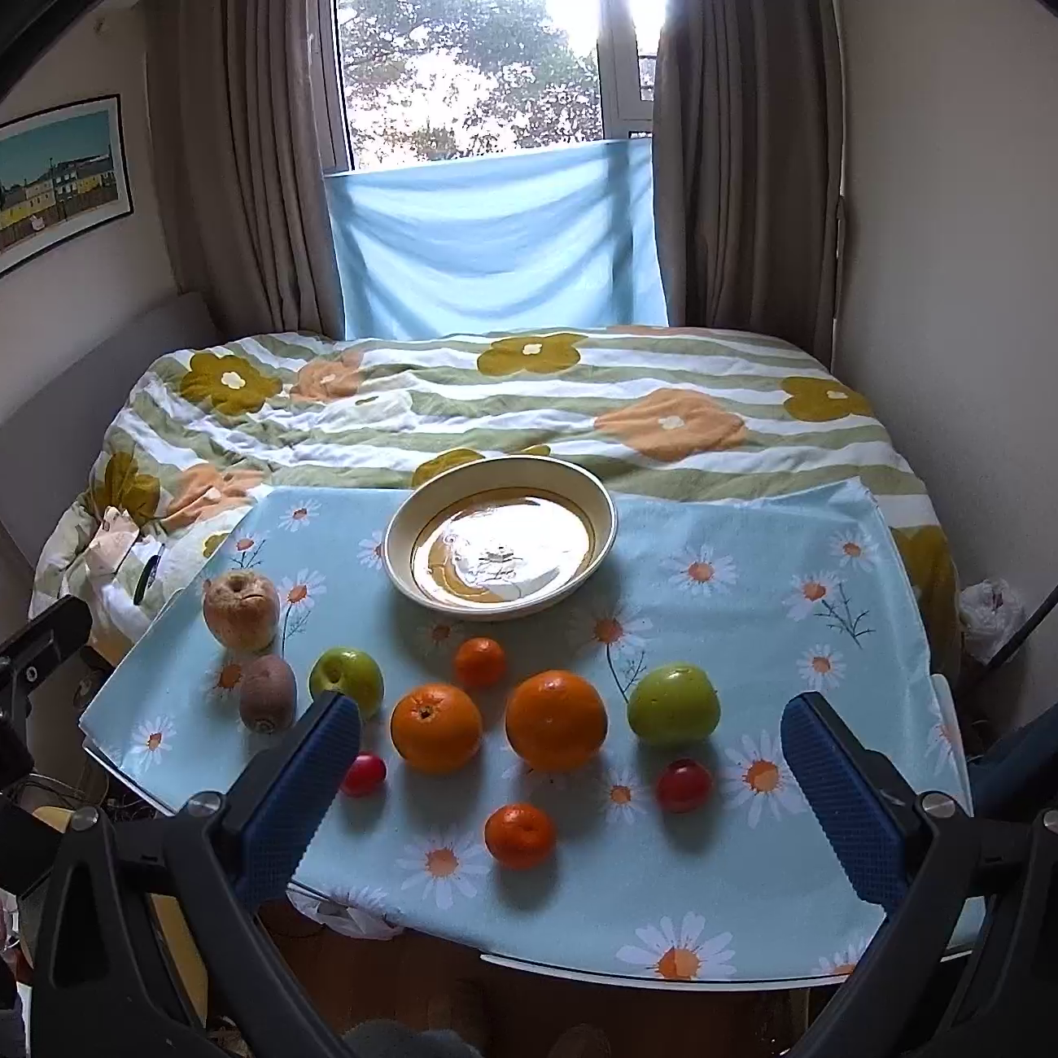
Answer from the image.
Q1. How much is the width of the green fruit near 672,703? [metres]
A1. approximately 0.053 metres

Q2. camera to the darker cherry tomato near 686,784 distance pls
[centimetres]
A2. approximately 25.4 centimetres

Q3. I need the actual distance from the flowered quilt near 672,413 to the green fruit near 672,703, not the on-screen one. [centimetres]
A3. approximately 77.2 centimetres

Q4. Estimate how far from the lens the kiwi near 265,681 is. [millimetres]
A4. approximately 305 millimetres

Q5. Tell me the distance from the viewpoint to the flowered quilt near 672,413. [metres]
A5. approximately 0.935 metres

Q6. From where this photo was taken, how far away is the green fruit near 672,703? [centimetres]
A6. approximately 26.8 centimetres

